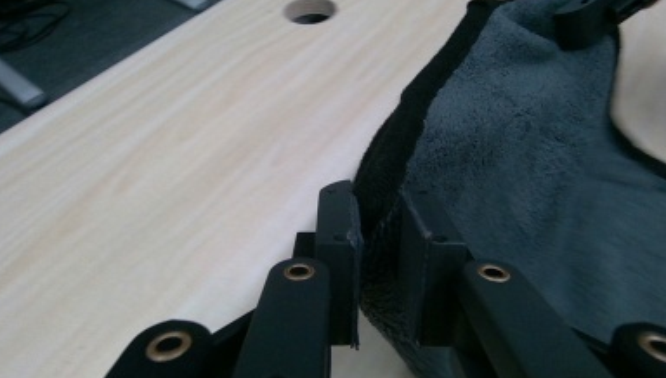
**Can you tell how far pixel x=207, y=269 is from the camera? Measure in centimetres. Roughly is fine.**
Along the camera's viewing axis, pixel x=207, y=269 is 20 centimetres out.

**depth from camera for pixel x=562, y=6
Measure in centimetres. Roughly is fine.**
In this image, the depth of pixel x=562, y=6 is roughly 17 centimetres.

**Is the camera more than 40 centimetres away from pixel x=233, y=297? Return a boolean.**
false

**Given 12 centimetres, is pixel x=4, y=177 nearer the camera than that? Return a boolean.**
false

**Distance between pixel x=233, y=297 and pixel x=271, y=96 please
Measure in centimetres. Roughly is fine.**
Pixel x=271, y=96 lies at a distance from pixel x=233, y=297 of about 15 centimetres.

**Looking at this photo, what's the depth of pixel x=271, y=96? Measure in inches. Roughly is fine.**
Pixel x=271, y=96 appears at a camera distance of 11 inches.

